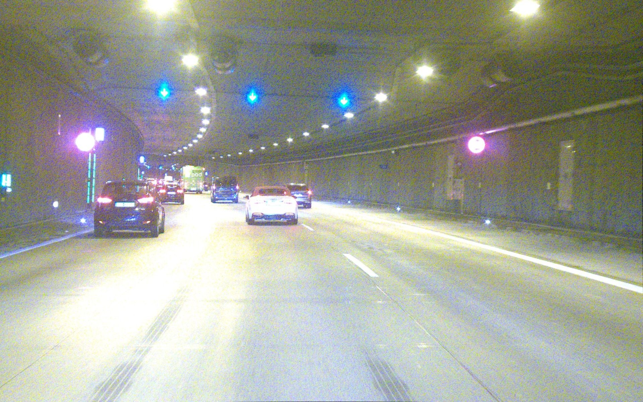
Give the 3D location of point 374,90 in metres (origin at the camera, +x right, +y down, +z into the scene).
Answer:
(2.09, -4.00, 43.58)

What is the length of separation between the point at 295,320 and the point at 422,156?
50.6 m

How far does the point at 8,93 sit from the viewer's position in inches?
1166

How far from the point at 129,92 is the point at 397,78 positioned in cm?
1340

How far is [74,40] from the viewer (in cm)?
3550

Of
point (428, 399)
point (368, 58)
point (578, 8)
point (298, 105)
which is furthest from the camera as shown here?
point (298, 105)

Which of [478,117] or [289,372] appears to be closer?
[289,372]

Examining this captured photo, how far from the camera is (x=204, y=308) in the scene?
13.9 m

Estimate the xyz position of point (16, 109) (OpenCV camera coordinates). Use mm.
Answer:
(-8121, -2327, 30806)

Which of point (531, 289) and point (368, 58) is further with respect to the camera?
point (368, 58)

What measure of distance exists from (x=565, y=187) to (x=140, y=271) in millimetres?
19393

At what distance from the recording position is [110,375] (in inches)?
355

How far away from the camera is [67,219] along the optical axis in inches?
1571

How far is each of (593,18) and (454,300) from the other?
991 centimetres

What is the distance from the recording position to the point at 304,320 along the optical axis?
12.7 m

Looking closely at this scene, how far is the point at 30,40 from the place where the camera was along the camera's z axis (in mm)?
32242

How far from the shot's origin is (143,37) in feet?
116

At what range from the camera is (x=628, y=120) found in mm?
29831

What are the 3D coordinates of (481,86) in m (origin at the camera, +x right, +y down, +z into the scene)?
(5.92, -4.02, 41.95)

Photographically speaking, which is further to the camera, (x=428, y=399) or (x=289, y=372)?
(x=289, y=372)

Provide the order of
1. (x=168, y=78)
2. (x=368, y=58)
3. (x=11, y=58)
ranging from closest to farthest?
(x=11, y=58), (x=368, y=58), (x=168, y=78)

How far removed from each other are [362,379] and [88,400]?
85.8 inches

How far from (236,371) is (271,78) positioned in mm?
33488
